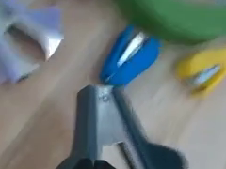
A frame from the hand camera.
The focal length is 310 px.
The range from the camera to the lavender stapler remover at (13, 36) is 0.178 metres.
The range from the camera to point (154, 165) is 0.140 metres.
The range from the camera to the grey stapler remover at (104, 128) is 0.136 metres.
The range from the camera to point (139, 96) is 0.208 metres.
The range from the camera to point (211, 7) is 0.210 metres.
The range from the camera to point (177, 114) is 0.218 metres.
